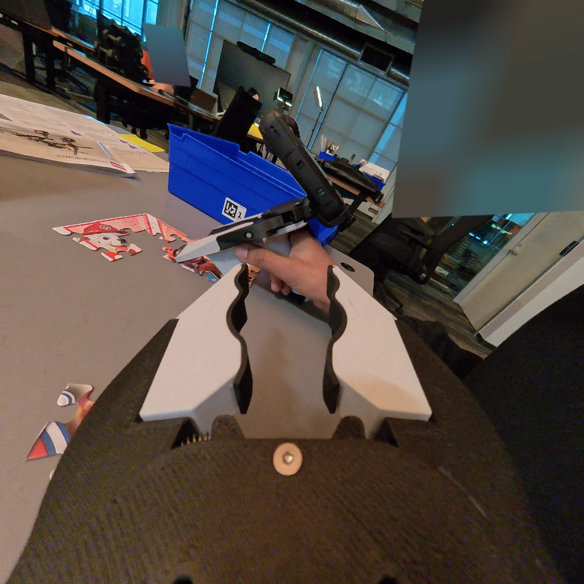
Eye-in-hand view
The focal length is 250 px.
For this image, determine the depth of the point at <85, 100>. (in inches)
138.3
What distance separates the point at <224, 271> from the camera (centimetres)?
27.7
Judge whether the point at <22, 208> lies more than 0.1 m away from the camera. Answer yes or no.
Yes
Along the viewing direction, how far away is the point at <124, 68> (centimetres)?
184.9
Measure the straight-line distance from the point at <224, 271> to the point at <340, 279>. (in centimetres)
18.8
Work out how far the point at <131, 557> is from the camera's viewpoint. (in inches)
1.5
